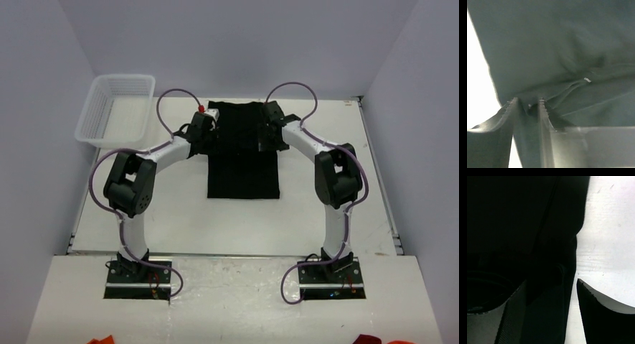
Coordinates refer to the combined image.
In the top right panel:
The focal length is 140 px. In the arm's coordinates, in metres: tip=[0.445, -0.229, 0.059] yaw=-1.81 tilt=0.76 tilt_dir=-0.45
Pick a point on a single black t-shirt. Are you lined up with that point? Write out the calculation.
Single black t-shirt: pixel (560, 52)
Where the gripper would land if lowered straight down: (523, 102)
Error right in the picture: about 0.048 m
Error up in the picture: about 0.063 m
Picture right, in the arm's axes = (cos(yaw), sin(yaw)) = (cos(-1.81), sin(-1.81)) = (-0.237, -0.972)
Picture up, in the arm's axes = (-sin(yaw), cos(yaw)) = (0.972, -0.237)
Move = error right * picture right + error up * picture up = 0.048 * (-0.237, -0.972) + 0.063 * (0.972, -0.237) = (0.050, -0.062) m
Goal = tip + move = (0.445, -0.229) + (0.050, -0.062) = (0.495, -0.291) m
Distance to move = sqrt(0.050^2 + (-0.062)^2) = 0.080 m
Lined up (within 0.02 m)? 0.080 >= 0.02, so no
